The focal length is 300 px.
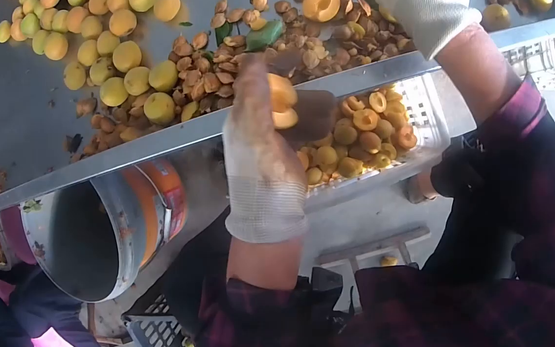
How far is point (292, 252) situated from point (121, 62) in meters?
0.33

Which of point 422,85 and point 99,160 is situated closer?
point 99,160

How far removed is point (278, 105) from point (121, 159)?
224 mm

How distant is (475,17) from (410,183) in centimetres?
59.1

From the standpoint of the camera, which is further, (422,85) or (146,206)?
(146,206)

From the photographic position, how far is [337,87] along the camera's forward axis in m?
0.30

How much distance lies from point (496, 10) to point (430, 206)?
1.981 ft

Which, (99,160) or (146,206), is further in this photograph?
(146,206)

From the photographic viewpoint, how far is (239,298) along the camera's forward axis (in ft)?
0.78

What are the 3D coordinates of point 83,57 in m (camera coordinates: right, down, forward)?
(-0.298, -0.157, 0.359)

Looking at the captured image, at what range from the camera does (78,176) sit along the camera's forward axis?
35.6 cm

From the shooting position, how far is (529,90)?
177mm

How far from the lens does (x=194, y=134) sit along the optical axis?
0.33 meters

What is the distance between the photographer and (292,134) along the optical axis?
10.58 inches

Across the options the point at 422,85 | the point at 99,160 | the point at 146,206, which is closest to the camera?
the point at 99,160

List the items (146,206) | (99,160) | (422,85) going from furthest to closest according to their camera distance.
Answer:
1. (146,206)
2. (422,85)
3. (99,160)

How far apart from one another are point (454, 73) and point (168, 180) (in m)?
0.67

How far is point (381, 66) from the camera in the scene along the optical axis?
0.29m

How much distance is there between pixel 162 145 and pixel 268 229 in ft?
0.62

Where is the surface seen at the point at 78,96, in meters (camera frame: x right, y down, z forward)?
(-0.322, -0.106, 0.392)

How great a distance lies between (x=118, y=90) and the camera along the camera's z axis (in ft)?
1.16

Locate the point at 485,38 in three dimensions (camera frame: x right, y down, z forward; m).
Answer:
(0.170, -0.105, 0.184)

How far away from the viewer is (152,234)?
598 millimetres
